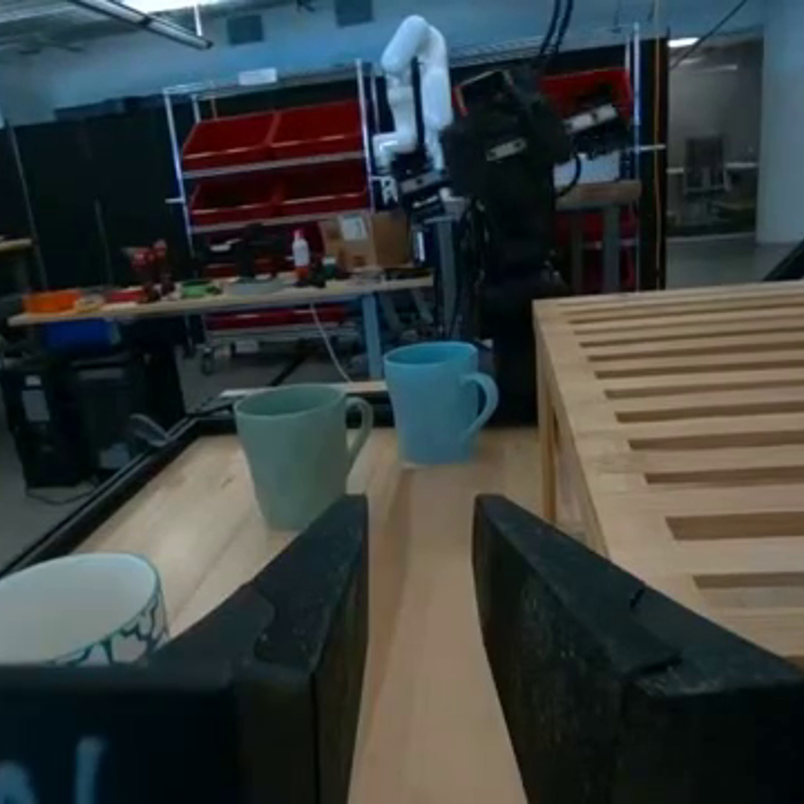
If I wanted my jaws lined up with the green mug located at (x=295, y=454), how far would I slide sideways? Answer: Roughly 2.6 inches to the left for the green mug located at (x=295, y=454).
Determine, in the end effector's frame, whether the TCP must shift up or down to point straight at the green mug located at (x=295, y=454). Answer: For pointing at the green mug located at (x=295, y=454), the required vertical shift in the gripper frame is down.
